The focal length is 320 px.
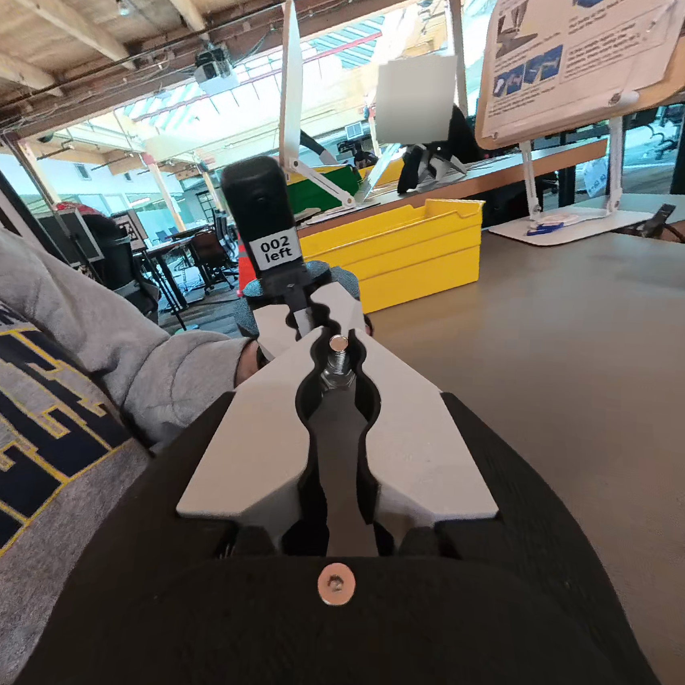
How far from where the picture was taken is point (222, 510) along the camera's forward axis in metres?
0.063

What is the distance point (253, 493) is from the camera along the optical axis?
0.217 ft

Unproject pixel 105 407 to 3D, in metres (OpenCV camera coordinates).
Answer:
(-0.236, 0.067, 0.318)

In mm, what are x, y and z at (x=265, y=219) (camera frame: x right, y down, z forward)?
(-58, -91, 250)

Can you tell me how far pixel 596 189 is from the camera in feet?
10.188

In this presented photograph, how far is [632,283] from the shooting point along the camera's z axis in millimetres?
341

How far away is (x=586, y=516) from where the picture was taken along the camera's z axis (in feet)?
0.504

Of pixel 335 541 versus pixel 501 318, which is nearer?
pixel 335 541

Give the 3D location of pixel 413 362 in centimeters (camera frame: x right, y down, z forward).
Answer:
(6.9, 2.2, 31.9)

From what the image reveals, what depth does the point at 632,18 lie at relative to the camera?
42.7 centimetres

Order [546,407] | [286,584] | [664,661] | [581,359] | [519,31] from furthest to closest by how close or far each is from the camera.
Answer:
[519,31], [581,359], [546,407], [664,661], [286,584]

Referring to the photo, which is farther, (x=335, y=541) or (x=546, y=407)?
(x=546, y=407)

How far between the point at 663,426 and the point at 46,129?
23.631 feet

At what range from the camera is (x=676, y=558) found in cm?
13.0

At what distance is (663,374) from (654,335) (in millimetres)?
57

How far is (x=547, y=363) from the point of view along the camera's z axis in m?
0.265

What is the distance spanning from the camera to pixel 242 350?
0.354 m

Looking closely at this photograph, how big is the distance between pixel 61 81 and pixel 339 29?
3.937 m

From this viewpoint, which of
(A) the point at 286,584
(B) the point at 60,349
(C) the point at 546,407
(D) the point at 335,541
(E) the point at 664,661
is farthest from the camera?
(B) the point at 60,349

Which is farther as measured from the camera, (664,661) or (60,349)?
(60,349)

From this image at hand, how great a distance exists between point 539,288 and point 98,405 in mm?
494

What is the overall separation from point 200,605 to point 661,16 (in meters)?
0.675

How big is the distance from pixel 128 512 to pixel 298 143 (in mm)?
923
